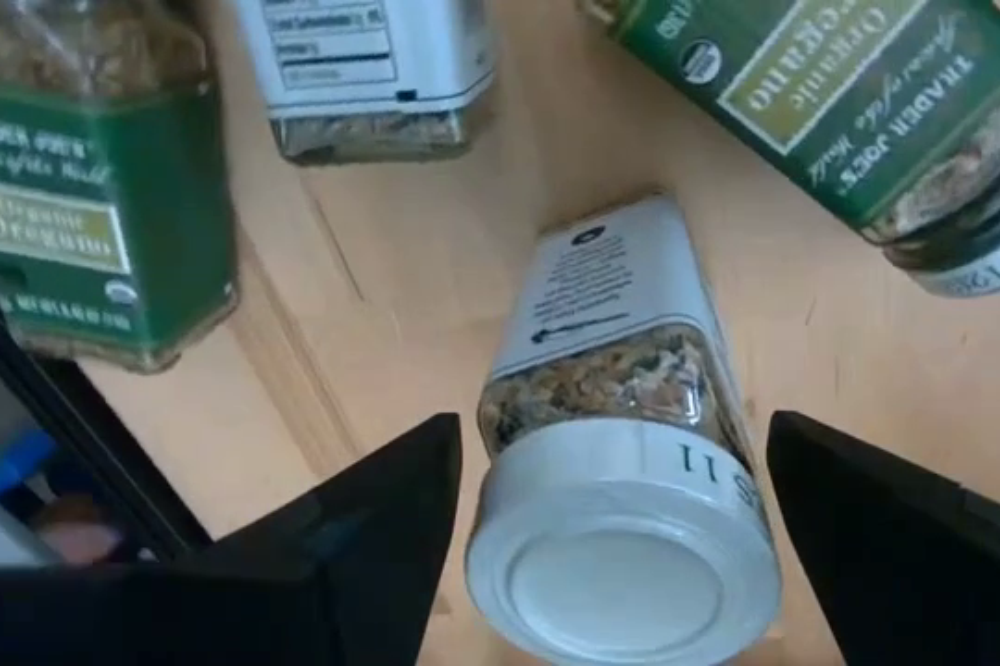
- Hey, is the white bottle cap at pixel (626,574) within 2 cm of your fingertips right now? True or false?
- False
